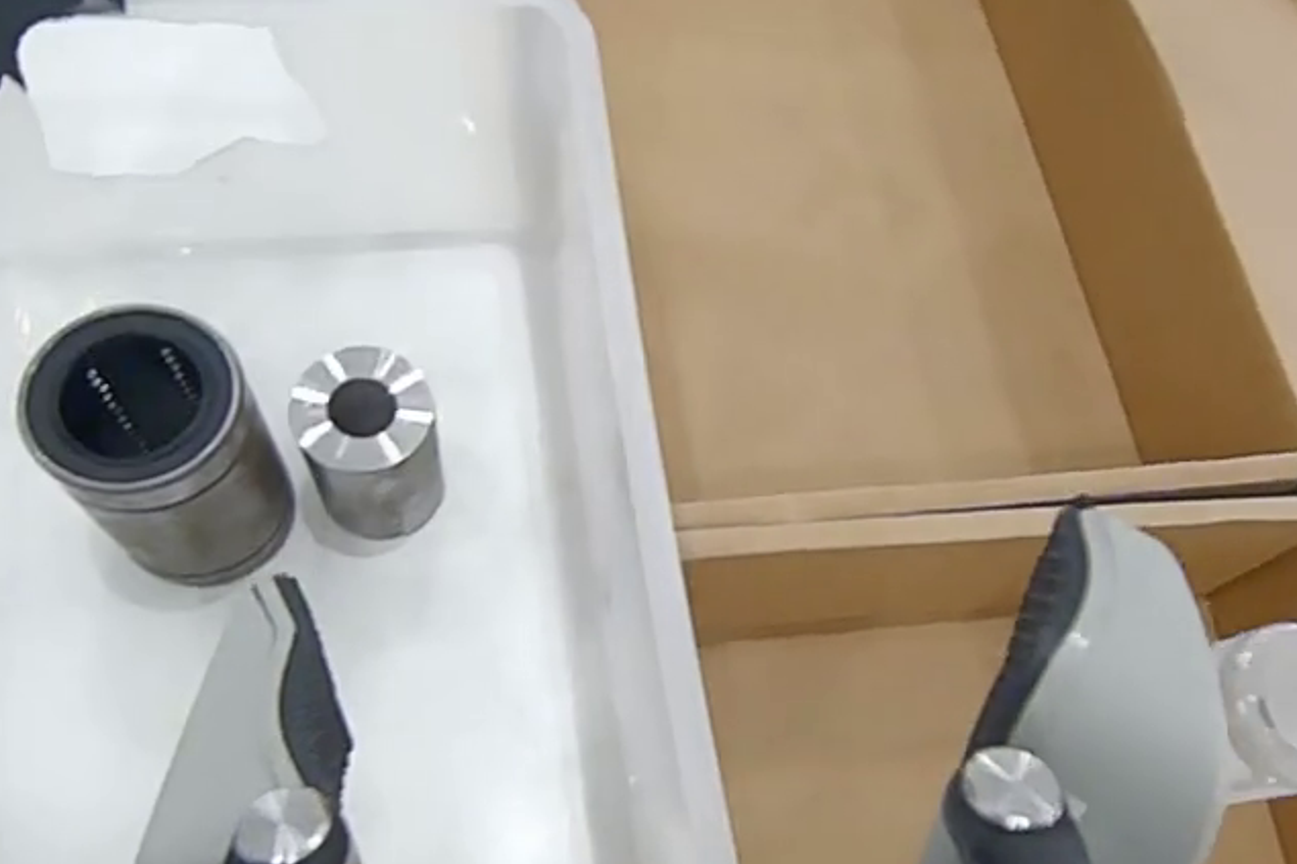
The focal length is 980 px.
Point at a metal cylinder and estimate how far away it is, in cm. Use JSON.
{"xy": [135, 405], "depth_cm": 26.5}
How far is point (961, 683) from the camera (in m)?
0.316
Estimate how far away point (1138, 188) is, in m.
0.350
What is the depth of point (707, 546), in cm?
24.5
